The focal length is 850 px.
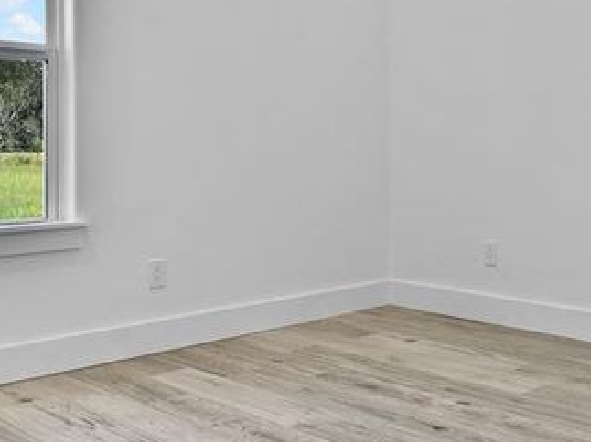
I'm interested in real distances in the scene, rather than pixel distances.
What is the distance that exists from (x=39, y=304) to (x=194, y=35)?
4.21ft

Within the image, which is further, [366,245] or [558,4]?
[366,245]

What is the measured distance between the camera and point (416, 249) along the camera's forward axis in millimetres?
4529

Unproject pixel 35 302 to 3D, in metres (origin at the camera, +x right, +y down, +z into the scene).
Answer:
(-0.95, 0.30, 3.46)

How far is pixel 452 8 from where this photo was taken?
4223 millimetres

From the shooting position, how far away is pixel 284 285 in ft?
13.9

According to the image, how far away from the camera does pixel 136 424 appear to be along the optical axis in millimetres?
2836

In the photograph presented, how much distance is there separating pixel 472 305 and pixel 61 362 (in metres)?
1.90

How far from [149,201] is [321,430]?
144cm

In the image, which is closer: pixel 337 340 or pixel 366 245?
pixel 337 340

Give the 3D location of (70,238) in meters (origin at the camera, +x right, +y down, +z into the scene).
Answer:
(-0.85, 0.06, 3.52)

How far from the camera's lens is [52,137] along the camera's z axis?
11.6 feet

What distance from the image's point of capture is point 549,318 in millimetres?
3850

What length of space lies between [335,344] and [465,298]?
81cm

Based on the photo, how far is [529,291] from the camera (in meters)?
3.95

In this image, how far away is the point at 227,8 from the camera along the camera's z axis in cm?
391

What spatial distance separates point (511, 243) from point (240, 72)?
4.97 feet

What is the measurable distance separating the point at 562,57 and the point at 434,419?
1.87m

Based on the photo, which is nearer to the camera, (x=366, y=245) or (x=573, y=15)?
(x=573, y=15)

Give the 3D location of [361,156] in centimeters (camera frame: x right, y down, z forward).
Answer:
(36, -35, 452)

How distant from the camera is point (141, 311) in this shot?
3757 millimetres
